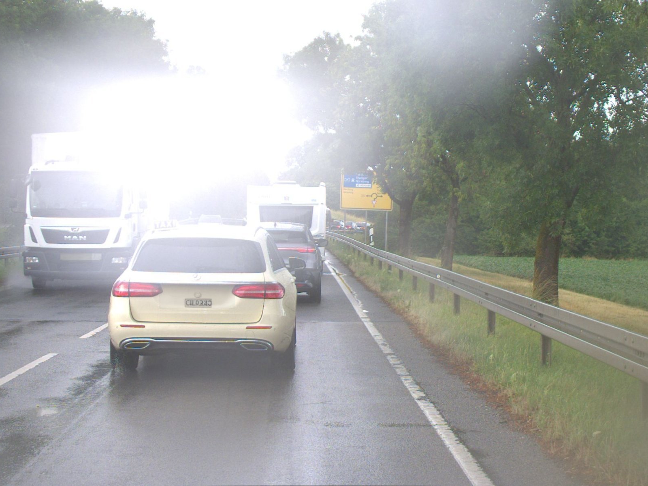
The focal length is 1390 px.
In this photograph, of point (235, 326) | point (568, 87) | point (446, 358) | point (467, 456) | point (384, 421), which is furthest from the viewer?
point (568, 87)

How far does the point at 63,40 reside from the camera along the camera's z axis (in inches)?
2234

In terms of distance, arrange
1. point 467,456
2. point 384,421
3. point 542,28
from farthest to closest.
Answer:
1. point 542,28
2. point 384,421
3. point 467,456

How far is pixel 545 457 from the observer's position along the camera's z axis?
904 centimetres

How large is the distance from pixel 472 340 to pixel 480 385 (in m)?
3.20

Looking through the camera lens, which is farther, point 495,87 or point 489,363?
point 495,87

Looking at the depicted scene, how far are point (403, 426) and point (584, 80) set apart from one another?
56.6 feet

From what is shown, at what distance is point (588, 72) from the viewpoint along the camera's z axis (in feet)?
85.7

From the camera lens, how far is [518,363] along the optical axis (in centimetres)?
1348

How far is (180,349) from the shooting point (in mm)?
12768

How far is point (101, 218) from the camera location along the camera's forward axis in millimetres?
30310

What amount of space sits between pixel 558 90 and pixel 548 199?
2.14 meters

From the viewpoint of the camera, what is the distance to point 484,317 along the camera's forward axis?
64.9ft

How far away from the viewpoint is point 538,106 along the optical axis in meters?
30.5

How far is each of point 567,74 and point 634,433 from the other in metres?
21.2

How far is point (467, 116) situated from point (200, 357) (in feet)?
59.7

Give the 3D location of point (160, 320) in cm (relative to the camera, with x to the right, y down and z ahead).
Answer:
(-152, 72, 1285)

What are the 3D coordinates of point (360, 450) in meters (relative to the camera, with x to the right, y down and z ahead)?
(0.25, 1.39, 9.33)

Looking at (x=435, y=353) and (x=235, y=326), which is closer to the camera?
(x=235, y=326)

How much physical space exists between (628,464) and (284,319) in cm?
520

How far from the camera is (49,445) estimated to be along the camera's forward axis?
936 centimetres

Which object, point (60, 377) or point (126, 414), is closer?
point (126, 414)

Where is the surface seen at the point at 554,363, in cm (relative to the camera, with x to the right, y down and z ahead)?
(224, 116, 1352)
